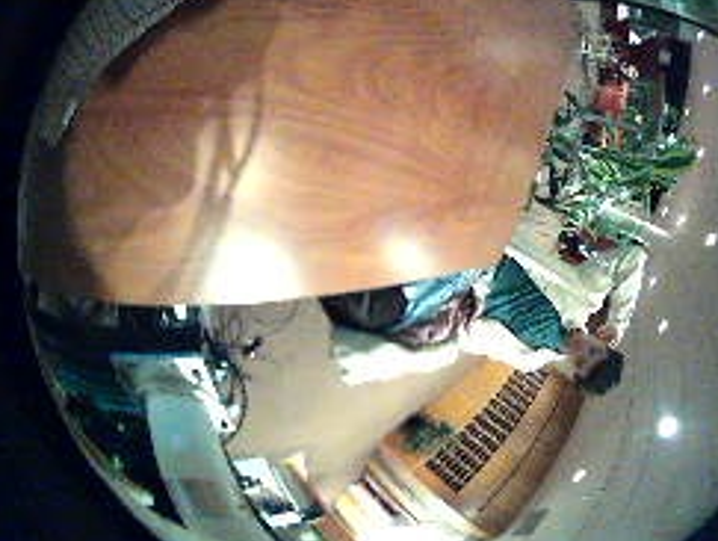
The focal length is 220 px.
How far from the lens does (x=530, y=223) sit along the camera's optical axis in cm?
225.9

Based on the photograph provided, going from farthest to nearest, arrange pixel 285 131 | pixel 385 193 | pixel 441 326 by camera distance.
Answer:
1. pixel 441 326
2. pixel 385 193
3. pixel 285 131

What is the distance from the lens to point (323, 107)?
0.114 metres

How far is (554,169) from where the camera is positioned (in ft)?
1.950

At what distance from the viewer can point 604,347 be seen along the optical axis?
0.420m

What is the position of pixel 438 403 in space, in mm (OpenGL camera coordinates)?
(1445, -2771, -4062)

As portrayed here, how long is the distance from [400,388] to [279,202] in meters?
3.041

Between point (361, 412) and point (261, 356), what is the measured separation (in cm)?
175.2

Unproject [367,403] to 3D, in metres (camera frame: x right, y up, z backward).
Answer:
(0.034, -1.501, -2.391)

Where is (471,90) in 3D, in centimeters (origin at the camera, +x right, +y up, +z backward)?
(9.7, 16.7, -14.4)

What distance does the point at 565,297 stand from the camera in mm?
575

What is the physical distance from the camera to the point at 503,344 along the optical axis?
718 mm

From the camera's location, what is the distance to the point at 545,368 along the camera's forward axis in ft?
13.456

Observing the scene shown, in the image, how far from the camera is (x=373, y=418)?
9.088ft

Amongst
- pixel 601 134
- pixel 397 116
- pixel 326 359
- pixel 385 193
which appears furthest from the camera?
pixel 601 134

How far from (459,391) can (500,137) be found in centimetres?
522.5

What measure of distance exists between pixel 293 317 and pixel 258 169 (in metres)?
1.174

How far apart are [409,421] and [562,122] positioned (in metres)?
4.736

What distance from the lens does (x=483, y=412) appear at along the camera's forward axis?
3.816m

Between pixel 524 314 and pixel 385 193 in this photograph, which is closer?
pixel 385 193

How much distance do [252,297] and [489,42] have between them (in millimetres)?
311

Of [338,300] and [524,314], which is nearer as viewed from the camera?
[338,300]
